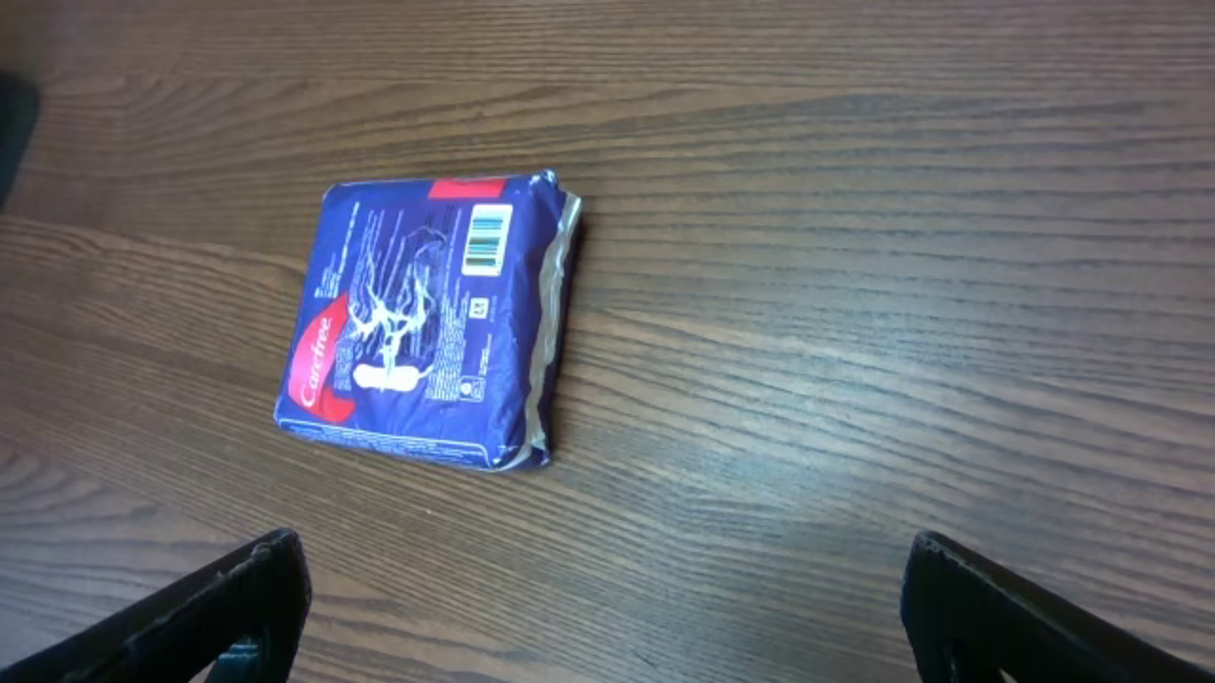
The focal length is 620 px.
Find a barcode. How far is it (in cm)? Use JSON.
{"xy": [490, 215], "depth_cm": 26.7}
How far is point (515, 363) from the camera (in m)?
0.251
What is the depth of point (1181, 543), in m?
0.215
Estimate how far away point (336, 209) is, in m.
0.300
